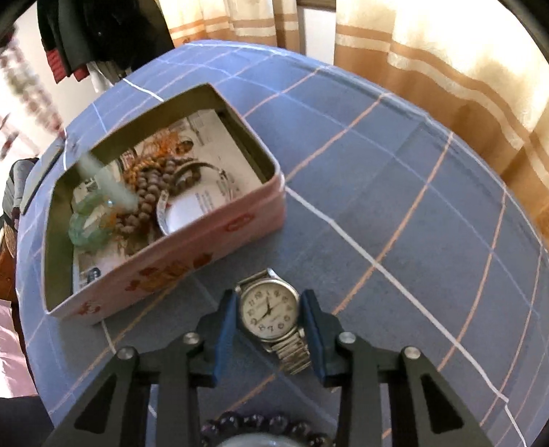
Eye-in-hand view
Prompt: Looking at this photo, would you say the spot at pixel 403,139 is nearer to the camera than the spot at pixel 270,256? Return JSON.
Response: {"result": false}

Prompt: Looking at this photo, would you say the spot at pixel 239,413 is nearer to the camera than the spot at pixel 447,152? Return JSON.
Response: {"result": true}

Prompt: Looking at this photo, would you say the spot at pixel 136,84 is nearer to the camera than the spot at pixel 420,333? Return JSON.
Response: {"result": false}

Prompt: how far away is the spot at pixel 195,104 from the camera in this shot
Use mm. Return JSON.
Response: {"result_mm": 190}

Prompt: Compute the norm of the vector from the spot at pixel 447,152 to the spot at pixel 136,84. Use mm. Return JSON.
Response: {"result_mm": 509}

